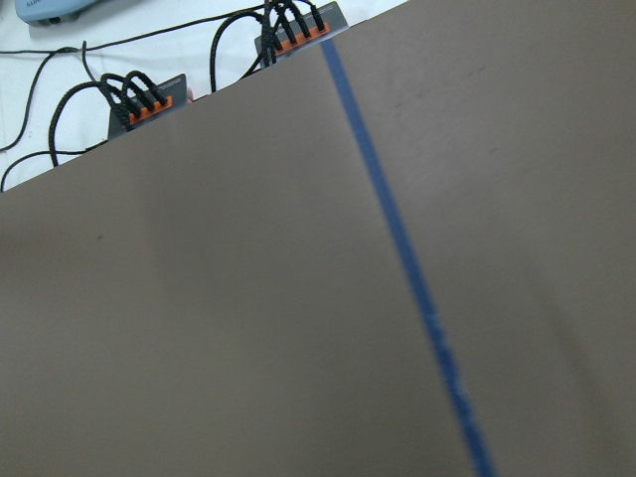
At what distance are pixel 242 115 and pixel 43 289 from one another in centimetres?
20.6

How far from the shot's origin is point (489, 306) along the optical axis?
276mm

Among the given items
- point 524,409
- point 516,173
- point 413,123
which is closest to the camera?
point 524,409

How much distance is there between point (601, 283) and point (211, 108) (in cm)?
29.6

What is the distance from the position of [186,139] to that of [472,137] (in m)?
0.214

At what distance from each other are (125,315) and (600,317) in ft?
1.015

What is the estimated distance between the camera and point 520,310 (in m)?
0.272

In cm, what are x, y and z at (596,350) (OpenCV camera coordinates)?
(15.5, 6.3, 25.7)

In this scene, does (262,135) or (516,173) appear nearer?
(516,173)

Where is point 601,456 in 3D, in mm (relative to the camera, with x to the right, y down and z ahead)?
(151, 117, 244)

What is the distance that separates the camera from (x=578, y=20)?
30.8 cm

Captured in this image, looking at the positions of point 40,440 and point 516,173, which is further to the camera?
point 40,440

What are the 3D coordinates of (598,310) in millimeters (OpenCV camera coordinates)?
(159, 42, 262)

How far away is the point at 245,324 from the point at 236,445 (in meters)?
0.076

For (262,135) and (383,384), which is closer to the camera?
(383,384)

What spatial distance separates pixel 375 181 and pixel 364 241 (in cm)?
4.3

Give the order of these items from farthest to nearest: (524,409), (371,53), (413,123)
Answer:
(371,53)
(413,123)
(524,409)

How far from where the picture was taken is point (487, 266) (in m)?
0.282

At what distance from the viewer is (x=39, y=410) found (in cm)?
33.0

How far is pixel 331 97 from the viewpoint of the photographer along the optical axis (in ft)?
1.113

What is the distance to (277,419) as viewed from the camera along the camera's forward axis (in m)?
0.290

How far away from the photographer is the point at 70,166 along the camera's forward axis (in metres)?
0.383

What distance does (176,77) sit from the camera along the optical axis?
47.6cm
